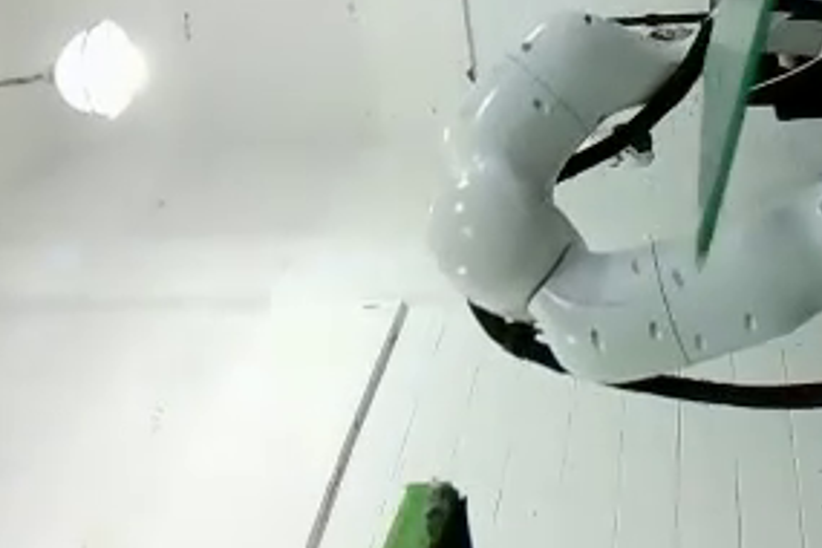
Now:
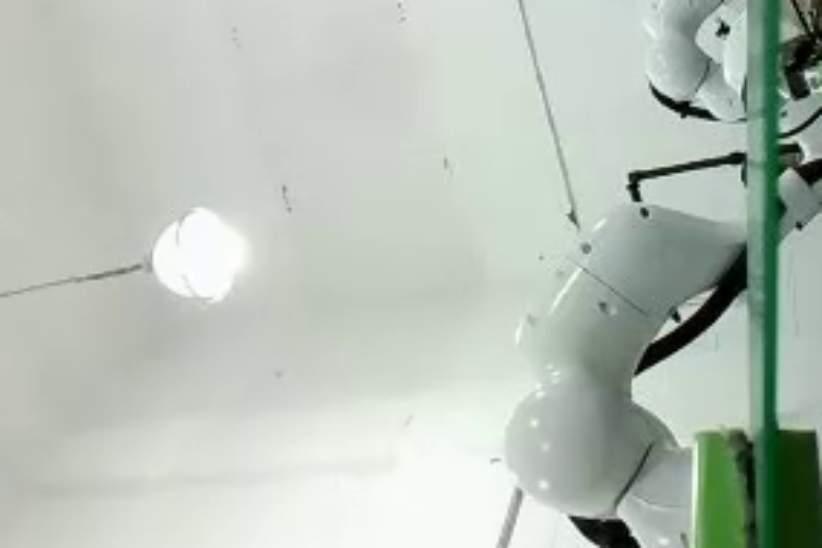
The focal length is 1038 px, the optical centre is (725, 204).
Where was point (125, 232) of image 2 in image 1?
[28, 43]
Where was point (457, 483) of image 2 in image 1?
[332, 326]
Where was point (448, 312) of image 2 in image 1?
[338, 157]
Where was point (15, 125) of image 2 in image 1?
out of view
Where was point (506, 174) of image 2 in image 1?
[412, 24]
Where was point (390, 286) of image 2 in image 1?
[283, 126]
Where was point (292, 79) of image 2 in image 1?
out of view
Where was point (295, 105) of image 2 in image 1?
out of view
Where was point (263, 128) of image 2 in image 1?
out of view
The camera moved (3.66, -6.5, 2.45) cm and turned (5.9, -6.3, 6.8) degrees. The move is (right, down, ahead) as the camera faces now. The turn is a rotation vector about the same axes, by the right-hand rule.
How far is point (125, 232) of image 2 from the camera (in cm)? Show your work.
Match in image 1: (28, 43)
Lens distortion: too large to triangulate
Depth by eye ≈ 535.2 cm
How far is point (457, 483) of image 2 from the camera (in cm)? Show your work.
Match in image 1: (332, 326)
Lens distortion: too large to triangulate
Depth by eye ≈ 416.5 cm
